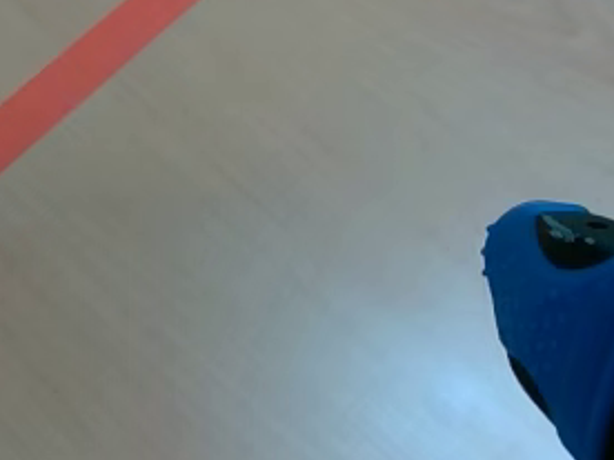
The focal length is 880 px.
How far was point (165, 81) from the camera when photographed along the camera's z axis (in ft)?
1.056

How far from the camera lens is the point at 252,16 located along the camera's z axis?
34.0 centimetres

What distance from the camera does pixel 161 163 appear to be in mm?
309

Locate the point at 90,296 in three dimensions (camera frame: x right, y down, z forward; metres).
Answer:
(-0.072, 0.022, 0.285)

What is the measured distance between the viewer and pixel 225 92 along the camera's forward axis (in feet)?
1.066

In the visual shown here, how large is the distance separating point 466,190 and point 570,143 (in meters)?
0.048

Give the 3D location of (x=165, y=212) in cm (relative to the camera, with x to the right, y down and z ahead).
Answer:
(-5.0, -0.6, 30.1)

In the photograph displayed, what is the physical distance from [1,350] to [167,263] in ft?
0.203

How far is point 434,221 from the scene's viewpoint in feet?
1.046

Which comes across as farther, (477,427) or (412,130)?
(412,130)

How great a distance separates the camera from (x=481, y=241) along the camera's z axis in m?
0.319

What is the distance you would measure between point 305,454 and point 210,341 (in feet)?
0.155

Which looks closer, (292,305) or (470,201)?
(292,305)

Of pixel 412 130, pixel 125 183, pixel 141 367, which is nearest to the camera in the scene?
pixel 141 367

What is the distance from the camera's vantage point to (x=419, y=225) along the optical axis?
1.040 feet

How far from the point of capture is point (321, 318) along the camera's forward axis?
297mm

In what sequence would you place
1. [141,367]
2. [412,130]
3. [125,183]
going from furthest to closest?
1. [412,130]
2. [125,183]
3. [141,367]

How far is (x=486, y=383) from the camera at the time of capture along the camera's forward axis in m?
0.298

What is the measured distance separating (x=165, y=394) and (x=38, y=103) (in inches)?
4.58

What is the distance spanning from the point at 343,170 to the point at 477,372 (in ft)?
0.277

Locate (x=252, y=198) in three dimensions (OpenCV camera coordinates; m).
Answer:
(-0.020, -0.011, 0.309)

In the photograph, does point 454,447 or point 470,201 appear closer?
point 454,447

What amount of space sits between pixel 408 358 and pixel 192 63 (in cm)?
13.5
